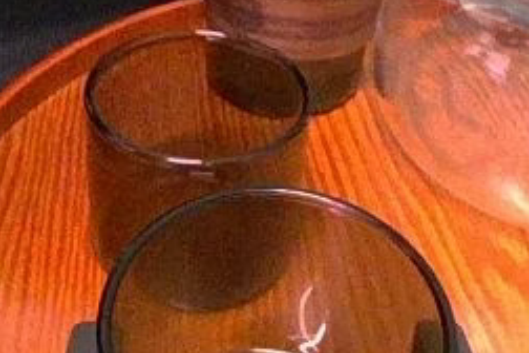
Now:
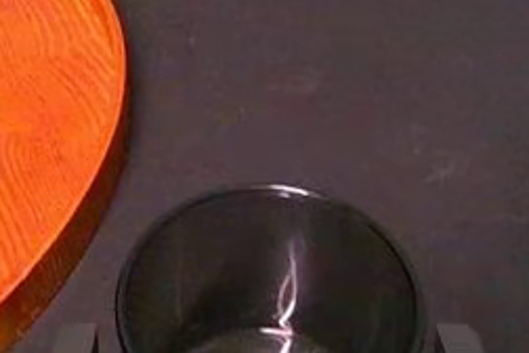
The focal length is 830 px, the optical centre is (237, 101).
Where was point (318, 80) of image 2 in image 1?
out of view
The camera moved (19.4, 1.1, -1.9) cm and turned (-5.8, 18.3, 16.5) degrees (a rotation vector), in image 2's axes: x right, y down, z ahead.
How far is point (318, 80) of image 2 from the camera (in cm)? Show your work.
In image 1: out of view, so can't triangulate
Depth ≈ 33.2 cm
